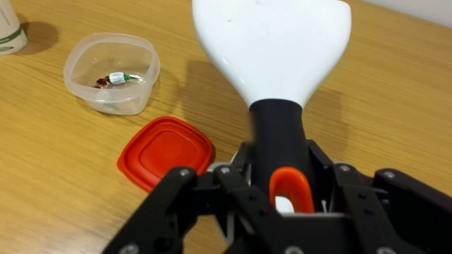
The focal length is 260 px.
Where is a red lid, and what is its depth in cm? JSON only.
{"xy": [168, 145], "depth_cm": 37.2}
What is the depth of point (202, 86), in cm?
45.0
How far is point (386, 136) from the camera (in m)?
0.456
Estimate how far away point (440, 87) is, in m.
0.551
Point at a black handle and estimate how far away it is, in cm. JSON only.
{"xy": [281, 151], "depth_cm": 14.3}
